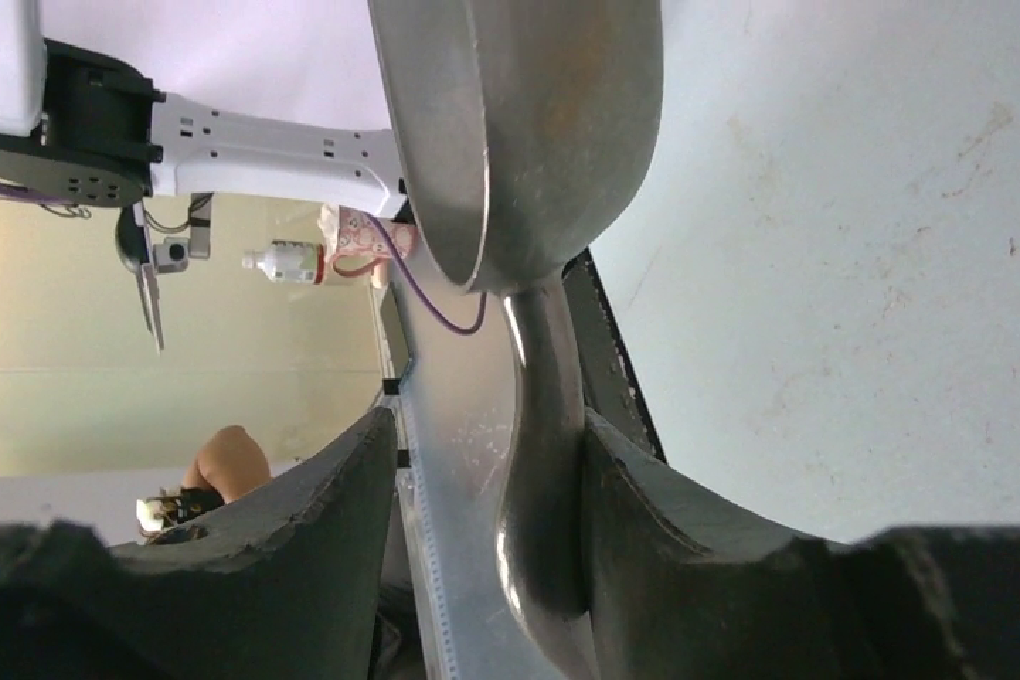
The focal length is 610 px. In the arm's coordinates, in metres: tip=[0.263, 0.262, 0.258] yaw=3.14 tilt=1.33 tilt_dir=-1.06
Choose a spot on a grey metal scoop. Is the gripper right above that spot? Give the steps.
Grey metal scoop: at (520, 78)
Where the gripper would land: (1012, 410)
Offset right in the image: about 0.056 m, after correcting for the viewing angle (in raw pixels, the point is left of the landing spot)
Offset up in the image: about 0.053 m
Image right, in the arm's axes = (cos(yaw), sin(yaw)) = (cos(3.14), sin(3.14)) = (-1.000, 0.002)
Image up, in the arm's axes = (-sin(yaw), cos(yaw)) = (-0.002, -1.000)
Move = offset right * image right + offset up * image up = 0.056 * (-1.000, 0.002) + 0.053 * (-0.002, -1.000) = (-0.056, -0.053) m
New position = tip + move = (0.263, 0.262) + (-0.056, -0.053) = (0.207, 0.209) m
Distance to move = sqrt((-0.056)^2 + (-0.053)^2) = 0.077 m
Lined up (within 0.02 m)? 0.077 >= 0.02, so no
